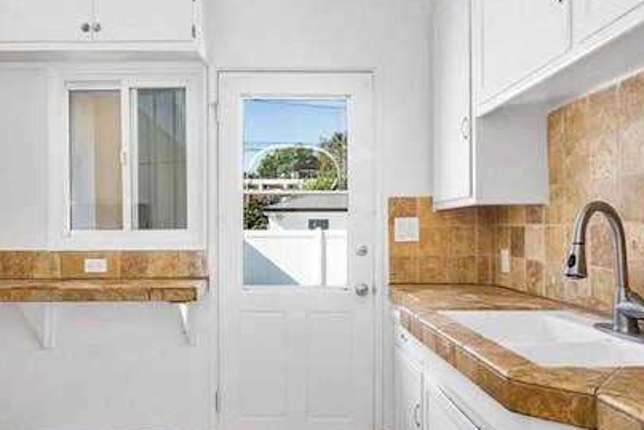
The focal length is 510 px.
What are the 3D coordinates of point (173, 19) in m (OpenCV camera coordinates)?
(-0.70, -0.91, 2.34)

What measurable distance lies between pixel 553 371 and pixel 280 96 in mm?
1992

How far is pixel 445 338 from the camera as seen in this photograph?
151 cm

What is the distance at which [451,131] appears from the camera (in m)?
2.45

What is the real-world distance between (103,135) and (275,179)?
97 cm

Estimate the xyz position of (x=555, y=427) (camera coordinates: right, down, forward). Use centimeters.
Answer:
(45, 41, 101)

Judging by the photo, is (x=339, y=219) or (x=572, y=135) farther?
(x=339, y=219)

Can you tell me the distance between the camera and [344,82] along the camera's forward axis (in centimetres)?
272

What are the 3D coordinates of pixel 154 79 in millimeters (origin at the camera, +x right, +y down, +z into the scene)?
(-902, -725, 2655)

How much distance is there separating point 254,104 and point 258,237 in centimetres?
71

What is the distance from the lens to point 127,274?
2598 mm

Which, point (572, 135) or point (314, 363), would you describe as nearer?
point (572, 135)

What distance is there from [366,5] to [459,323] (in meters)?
1.80

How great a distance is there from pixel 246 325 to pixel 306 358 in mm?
357

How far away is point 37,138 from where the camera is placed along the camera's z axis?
257 centimetres

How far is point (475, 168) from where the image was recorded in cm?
219

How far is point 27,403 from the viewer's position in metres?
2.53

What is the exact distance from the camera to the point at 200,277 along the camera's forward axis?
261 cm

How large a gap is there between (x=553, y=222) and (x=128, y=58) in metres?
2.11

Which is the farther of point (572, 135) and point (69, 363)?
point (69, 363)

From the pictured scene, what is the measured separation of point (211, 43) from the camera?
104 inches
